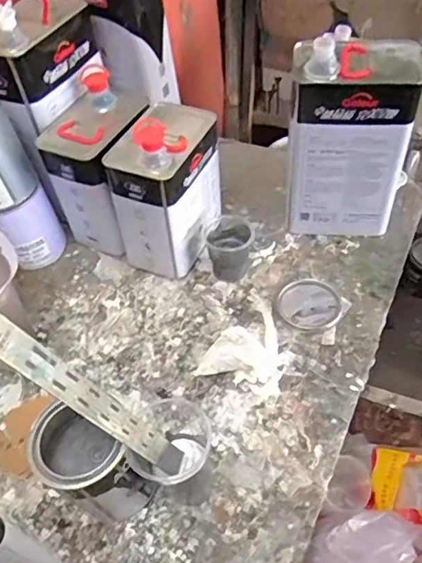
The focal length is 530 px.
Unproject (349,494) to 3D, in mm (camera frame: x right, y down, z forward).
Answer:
(194, 298, 702)

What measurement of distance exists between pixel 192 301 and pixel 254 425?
8.96 inches

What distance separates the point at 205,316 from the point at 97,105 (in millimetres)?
357

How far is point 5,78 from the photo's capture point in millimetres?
765

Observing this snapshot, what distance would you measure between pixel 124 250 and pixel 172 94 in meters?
0.315

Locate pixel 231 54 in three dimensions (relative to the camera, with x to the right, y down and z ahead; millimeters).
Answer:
(49, -508, 1271)

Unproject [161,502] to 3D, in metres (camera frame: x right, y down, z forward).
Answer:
(-0.058, 0.261, 0.598)

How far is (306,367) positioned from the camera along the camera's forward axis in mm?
710

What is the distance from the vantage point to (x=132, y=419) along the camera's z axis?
20.49 inches

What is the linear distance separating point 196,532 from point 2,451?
27.5cm

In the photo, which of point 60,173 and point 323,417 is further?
point 60,173

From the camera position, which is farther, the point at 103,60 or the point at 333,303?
the point at 103,60

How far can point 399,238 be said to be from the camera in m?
0.876

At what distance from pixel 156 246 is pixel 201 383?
0.220 metres

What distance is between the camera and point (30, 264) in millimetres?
864

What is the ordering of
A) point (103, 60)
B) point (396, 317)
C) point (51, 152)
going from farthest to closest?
point (396, 317), point (103, 60), point (51, 152)

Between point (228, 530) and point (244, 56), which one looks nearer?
point (228, 530)

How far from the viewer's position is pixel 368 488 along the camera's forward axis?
67.5cm

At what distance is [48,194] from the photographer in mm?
865

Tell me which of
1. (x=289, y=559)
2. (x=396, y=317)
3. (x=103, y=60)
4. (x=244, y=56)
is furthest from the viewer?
(x=396, y=317)

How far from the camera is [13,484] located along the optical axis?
25.05 inches

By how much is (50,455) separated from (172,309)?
29.9cm

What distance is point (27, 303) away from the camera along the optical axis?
84.3cm
